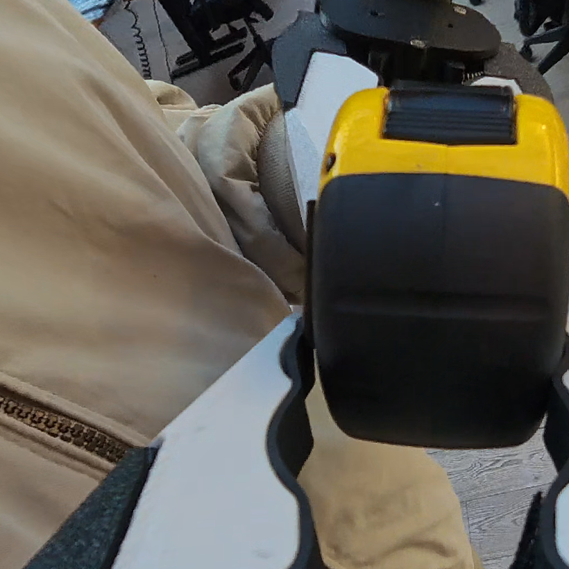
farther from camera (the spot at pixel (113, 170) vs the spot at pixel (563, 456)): The spot at pixel (113, 170)
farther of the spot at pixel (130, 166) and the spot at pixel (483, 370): The spot at pixel (130, 166)
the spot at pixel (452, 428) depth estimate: 10.4 centimetres
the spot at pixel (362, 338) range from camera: 9.9 centimetres
